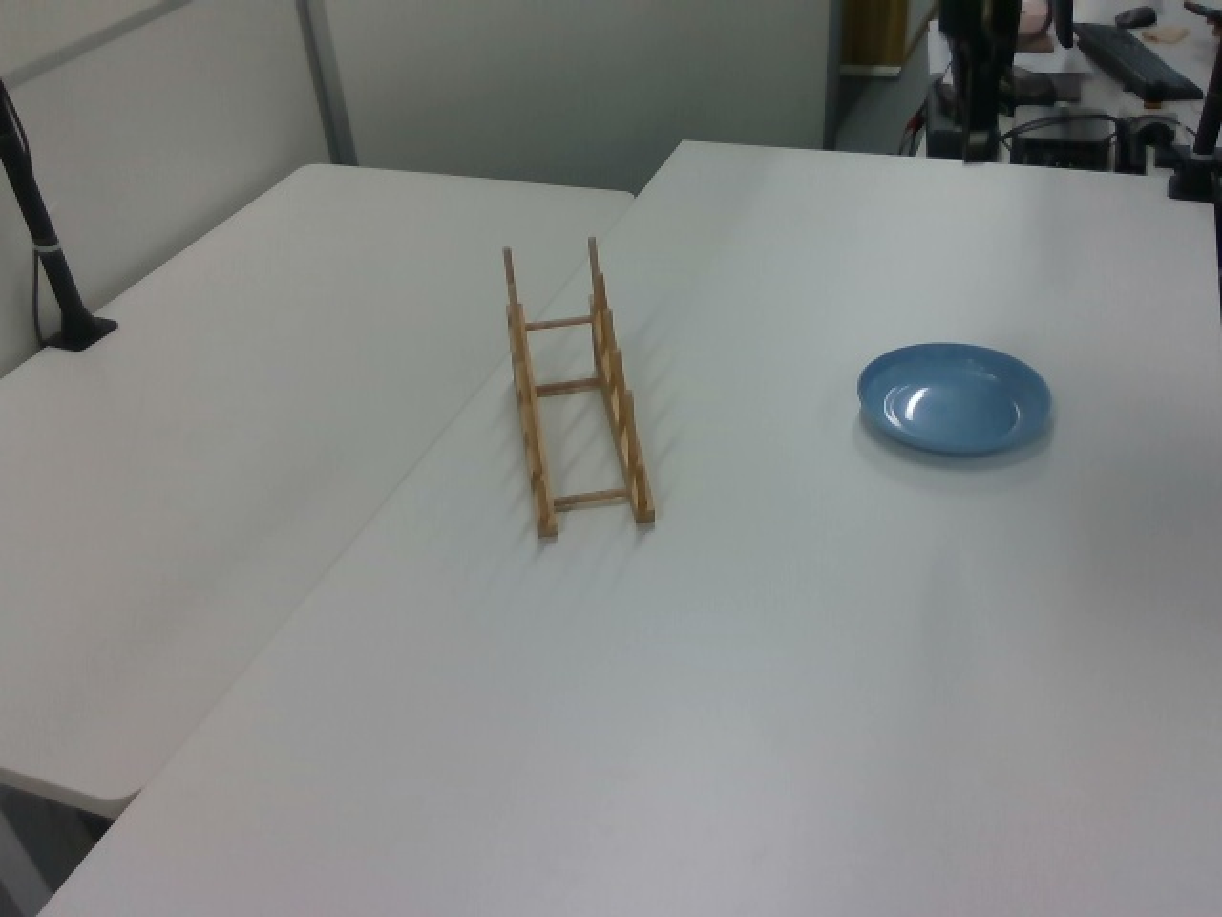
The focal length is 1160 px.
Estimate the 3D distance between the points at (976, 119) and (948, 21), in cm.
9.5
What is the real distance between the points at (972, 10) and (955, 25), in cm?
2.2
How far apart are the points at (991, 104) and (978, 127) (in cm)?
2.4
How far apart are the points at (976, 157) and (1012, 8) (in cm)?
13.9
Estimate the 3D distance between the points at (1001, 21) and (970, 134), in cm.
10.5
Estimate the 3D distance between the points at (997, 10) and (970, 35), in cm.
3.1
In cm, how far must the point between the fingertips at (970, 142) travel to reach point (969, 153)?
5.1
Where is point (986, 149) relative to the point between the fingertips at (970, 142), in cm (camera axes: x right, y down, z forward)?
0.0, 2.1, -4.8
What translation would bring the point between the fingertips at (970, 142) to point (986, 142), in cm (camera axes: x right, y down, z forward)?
-0.1, 1.4, -5.3
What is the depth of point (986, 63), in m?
1.102
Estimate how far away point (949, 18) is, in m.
1.101
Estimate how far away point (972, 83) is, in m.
1.092
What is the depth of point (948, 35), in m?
1.112
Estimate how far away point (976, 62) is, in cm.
111.1
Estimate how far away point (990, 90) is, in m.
1.093
